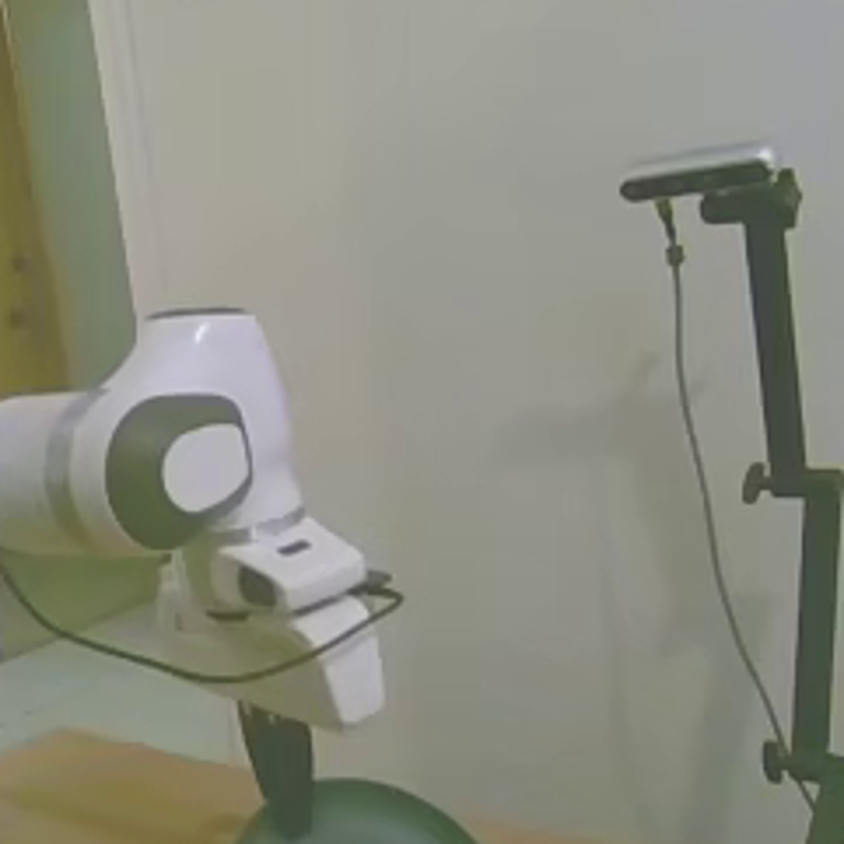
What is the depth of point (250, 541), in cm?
83.4
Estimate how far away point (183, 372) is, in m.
0.787
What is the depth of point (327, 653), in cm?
80.6
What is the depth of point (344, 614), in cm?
81.7
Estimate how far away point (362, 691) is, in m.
0.820
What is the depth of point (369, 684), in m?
0.823
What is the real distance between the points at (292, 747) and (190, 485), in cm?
21.9
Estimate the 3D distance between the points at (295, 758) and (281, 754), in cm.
1.1
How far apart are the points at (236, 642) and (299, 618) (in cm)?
9.0
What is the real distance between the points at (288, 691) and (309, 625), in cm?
6.4
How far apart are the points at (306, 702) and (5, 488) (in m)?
0.220
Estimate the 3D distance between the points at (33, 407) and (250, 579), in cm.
16.1
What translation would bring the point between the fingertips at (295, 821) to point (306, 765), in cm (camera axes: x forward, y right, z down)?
-2.2, 0.6, -4.1
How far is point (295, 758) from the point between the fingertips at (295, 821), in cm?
5.5
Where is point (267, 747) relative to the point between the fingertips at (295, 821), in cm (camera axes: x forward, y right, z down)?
-1.8, -1.9, -5.2
